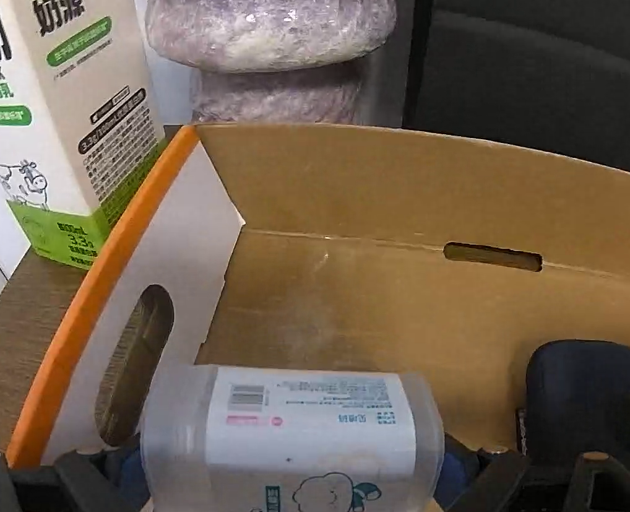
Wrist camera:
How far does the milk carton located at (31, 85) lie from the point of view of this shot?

0.149 meters

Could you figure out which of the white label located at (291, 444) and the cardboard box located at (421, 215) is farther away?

the cardboard box

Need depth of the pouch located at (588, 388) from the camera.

0.162 meters

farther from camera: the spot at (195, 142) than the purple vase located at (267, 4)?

yes

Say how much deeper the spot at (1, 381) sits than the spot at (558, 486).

0.116 meters

